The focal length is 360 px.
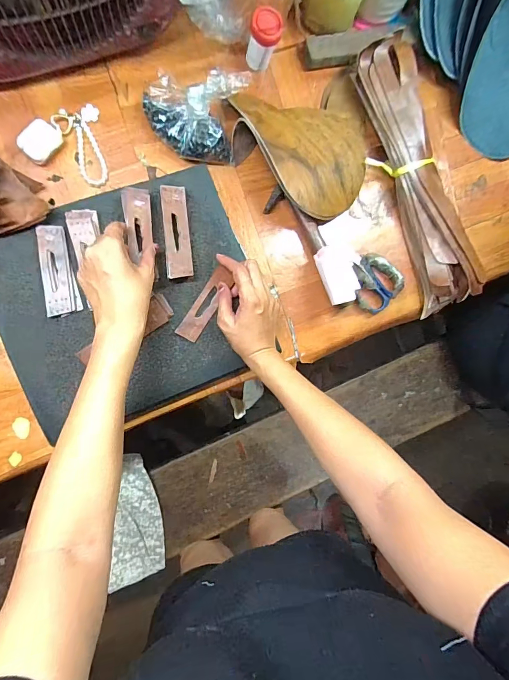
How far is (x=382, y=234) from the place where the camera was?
584 millimetres

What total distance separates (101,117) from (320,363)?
1.017m

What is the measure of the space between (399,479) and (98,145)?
1.850 feet

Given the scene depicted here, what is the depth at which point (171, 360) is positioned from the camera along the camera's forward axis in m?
0.495

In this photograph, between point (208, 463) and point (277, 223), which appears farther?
point (208, 463)

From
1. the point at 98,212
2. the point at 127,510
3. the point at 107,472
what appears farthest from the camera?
the point at 127,510

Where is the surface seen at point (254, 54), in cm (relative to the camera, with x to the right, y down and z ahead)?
(0.0, -41.5, 52.1)

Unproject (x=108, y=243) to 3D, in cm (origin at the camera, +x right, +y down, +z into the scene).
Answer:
(-15.6, -10.3, 38.2)

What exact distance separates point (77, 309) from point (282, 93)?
45.0 centimetres

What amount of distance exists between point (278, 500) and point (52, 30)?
88.3cm

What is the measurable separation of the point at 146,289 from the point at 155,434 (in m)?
0.984

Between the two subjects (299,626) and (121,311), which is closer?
(299,626)

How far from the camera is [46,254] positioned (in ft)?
1.513

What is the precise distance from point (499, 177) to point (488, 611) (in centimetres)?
67.2

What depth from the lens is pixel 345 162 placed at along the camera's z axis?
54.9 cm

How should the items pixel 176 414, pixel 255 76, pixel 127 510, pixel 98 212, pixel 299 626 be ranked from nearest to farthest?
pixel 299 626 < pixel 98 212 < pixel 255 76 < pixel 127 510 < pixel 176 414

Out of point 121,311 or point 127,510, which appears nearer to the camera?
point 121,311

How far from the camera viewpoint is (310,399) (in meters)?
0.414

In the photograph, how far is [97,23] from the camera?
1.431 feet

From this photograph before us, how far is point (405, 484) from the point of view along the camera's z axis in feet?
1.080

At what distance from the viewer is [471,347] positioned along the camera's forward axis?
0.838 metres

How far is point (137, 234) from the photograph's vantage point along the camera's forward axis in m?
0.478

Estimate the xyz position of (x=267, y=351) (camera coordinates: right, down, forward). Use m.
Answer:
(0.017, 0.015, 0.460)
